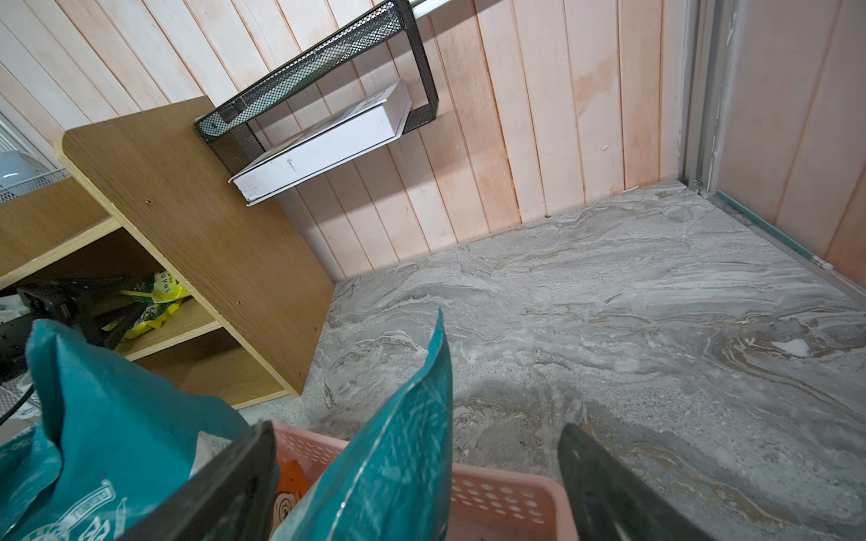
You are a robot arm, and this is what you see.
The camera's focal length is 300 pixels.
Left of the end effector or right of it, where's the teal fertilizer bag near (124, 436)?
Confirmed: left.

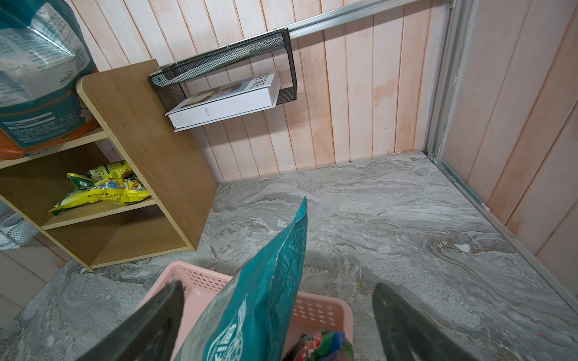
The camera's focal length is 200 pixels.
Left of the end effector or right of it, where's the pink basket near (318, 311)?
Confirmed: right.

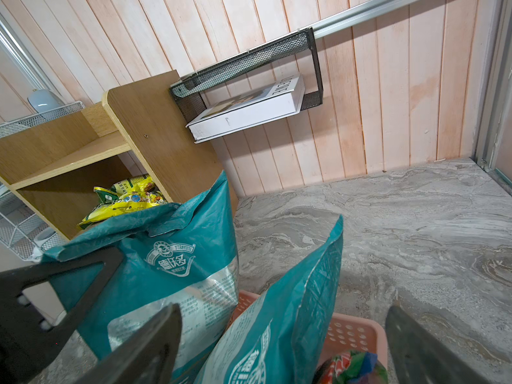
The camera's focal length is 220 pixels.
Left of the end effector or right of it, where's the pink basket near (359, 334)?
Confirmed: right.

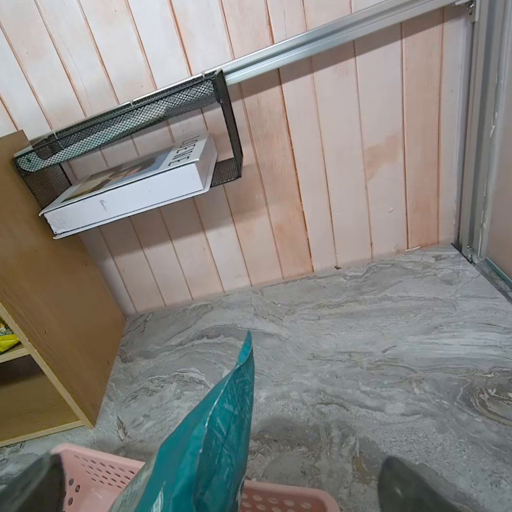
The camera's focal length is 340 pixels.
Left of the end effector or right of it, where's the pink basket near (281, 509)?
Confirmed: right.

